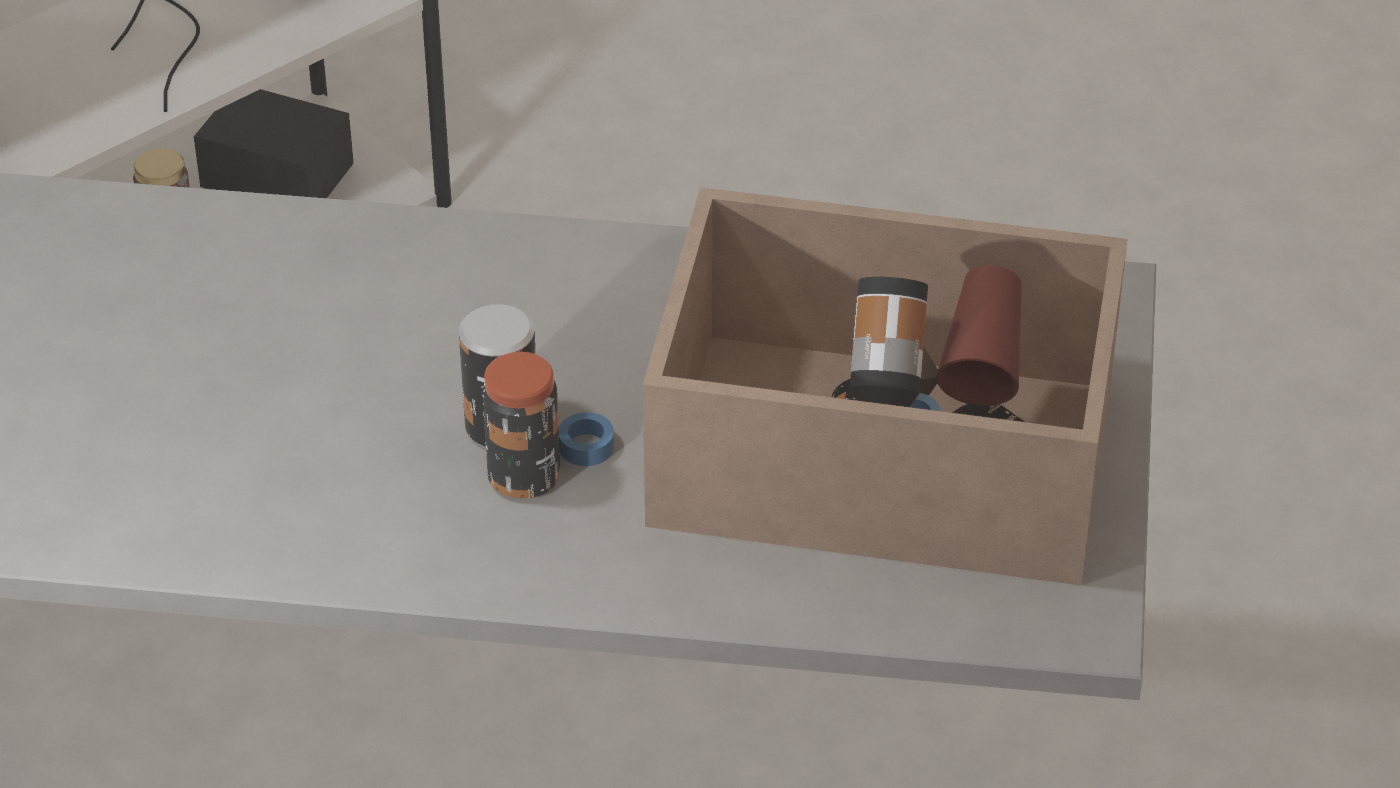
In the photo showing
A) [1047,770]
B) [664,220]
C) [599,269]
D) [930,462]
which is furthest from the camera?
[664,220]

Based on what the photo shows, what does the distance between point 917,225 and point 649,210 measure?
124.9 cm

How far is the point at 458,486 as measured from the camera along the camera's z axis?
2.959 meters

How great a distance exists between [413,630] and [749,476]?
12.39 inches

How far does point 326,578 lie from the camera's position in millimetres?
2878

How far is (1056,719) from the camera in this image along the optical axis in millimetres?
3572

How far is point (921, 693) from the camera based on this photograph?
3.599 meters

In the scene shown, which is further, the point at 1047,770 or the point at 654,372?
the point at 1047,770

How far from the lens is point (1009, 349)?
9.457 ft

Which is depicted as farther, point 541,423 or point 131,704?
point 131,704

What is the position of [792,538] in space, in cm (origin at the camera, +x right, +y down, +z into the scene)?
(8.0, 12.5, 289.8)

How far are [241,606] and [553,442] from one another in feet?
0.991

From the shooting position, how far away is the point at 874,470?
282.4 cm

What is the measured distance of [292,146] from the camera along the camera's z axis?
4.111 m

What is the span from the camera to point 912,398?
2857 millimetres

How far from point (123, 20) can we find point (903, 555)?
57.58 inches

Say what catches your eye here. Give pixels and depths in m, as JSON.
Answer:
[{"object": "bottle", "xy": [888, 340], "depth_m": 2.844}, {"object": "cup", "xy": [984, 339], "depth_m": 2.877}]

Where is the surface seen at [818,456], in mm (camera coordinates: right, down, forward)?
(100, 52, 2825)
